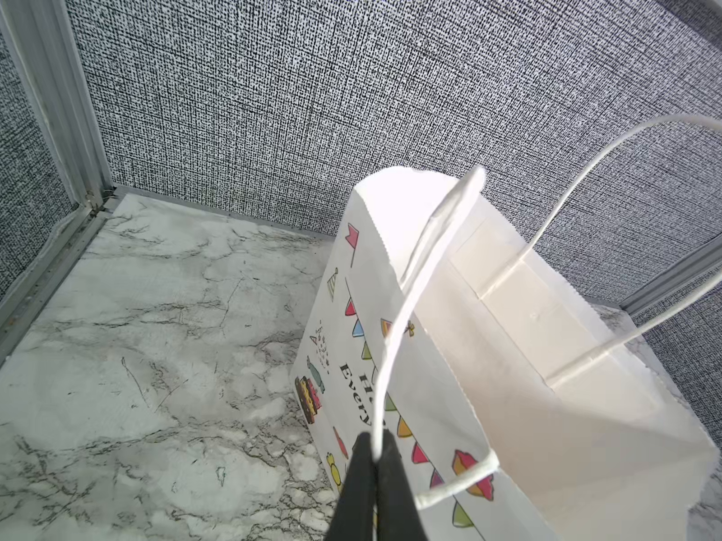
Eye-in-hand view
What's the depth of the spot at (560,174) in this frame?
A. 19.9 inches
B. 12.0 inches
A
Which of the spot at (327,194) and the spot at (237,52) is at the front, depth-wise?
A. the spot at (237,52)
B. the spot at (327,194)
A
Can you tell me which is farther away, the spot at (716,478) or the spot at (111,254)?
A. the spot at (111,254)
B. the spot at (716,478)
B
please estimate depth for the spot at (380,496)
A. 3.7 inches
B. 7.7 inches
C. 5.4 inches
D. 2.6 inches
D
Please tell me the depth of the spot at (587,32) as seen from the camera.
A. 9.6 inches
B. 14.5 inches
B
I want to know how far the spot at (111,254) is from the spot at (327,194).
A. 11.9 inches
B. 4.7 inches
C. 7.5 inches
A
